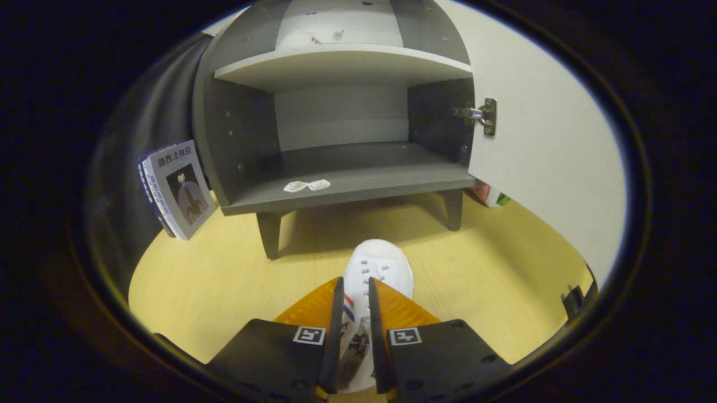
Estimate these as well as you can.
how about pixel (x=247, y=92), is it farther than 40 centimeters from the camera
no
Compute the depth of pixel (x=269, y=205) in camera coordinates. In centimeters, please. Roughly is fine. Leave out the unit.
19
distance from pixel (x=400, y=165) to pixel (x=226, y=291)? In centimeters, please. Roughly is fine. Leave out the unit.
36
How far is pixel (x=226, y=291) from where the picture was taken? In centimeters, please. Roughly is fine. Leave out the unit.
20
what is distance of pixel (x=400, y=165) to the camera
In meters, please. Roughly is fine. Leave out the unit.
0.27
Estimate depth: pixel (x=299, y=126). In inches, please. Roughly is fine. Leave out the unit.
15
